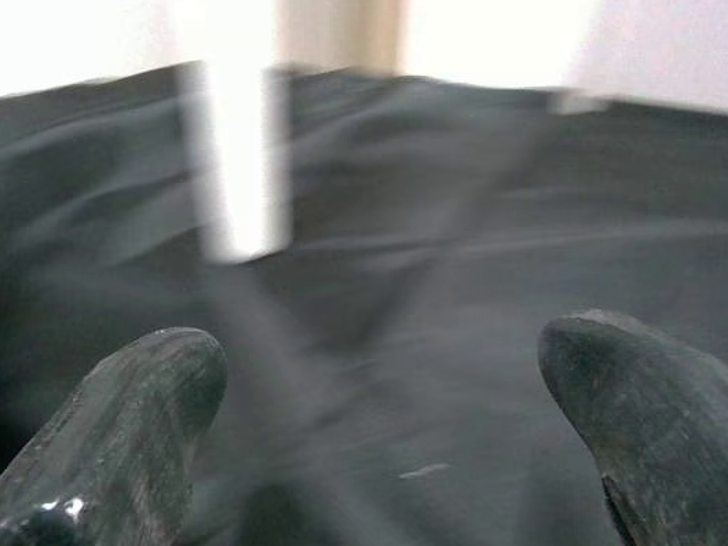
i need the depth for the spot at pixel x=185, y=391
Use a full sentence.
The distance from the camera to the spot at pixel x=185, y=391 is 8.1 cm.
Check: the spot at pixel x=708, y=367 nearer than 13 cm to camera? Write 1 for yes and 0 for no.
1
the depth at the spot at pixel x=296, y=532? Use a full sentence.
The spot at pixel x=296, y=532 is at a depth of 13.4 cm.
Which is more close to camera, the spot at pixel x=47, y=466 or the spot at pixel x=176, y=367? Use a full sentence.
From the camera's viewpoint, the closer of the spot at pixel x=47, y=466 and the spot at pixel x=176, y=367 is the spot at pixel x=47, y=466.
